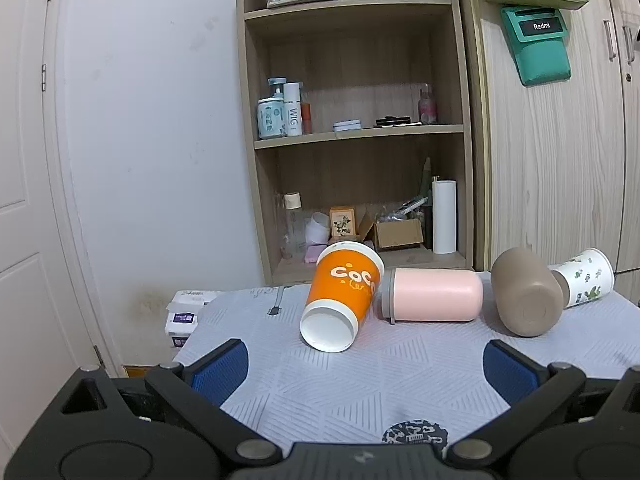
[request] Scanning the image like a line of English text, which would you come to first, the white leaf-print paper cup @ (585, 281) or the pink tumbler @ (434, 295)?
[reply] the pink tumbler
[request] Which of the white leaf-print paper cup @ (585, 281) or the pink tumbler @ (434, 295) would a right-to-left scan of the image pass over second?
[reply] the pink tumbler
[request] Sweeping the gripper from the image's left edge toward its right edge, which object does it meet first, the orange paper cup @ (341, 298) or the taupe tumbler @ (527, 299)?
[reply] the orange paper cup
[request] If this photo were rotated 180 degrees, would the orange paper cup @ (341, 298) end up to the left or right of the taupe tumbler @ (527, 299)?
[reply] right
